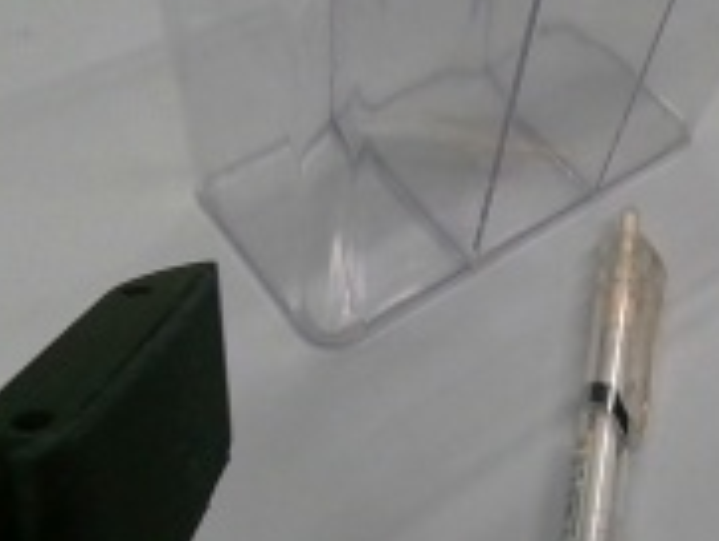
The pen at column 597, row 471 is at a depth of 7 in.
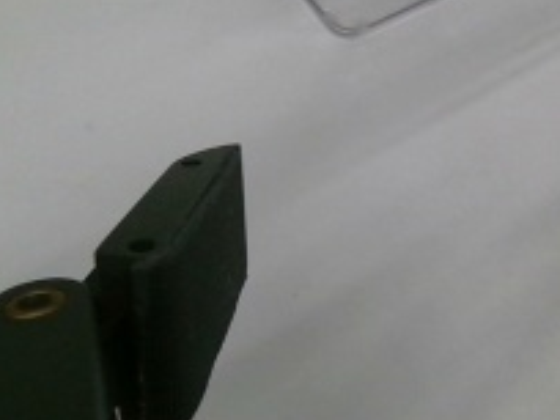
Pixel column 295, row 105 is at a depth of 8 in.
